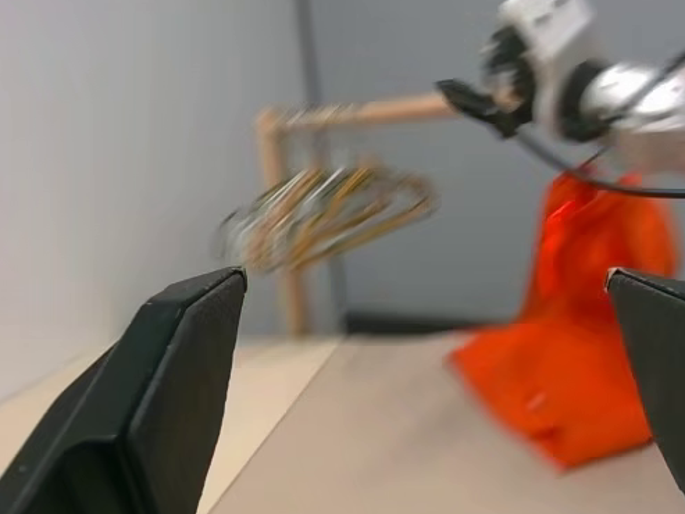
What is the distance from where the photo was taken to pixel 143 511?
0.222ft

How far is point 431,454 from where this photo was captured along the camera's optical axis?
1.541 feet

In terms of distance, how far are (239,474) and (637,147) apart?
1.370 feet

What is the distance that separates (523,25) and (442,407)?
35.8 cm

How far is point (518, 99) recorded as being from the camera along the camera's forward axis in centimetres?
42.4

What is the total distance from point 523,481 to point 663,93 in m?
0.303

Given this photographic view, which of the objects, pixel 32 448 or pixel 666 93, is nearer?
pixel 32 448

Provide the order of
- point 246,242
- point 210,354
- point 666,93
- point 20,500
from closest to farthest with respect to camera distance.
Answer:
point 20,500 → point 210,354 → point 666,93 → point 246,242

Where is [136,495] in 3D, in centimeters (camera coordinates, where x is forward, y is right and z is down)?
(6.6, -2.4, 2.9)

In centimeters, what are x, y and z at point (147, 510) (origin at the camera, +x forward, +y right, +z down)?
(6.8, -2.4, 3.1)

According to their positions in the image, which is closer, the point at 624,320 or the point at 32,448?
the point at 32,448

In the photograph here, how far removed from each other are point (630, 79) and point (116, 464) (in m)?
0.408

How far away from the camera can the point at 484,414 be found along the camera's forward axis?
520mm

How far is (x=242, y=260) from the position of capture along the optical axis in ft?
2.171

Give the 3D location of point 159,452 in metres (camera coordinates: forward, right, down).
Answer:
(0.067, -0.022, 0.024)

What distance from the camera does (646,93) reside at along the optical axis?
0.357 metres

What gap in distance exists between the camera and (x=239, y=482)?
0.473m

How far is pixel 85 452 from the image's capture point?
0.062m

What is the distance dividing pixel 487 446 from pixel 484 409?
0.063 meters

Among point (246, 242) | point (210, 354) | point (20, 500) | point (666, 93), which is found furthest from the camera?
point (246, 242)

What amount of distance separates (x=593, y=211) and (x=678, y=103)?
0.597 ft

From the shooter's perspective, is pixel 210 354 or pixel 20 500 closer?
pixel 20 500

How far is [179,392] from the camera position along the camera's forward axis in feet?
0.239
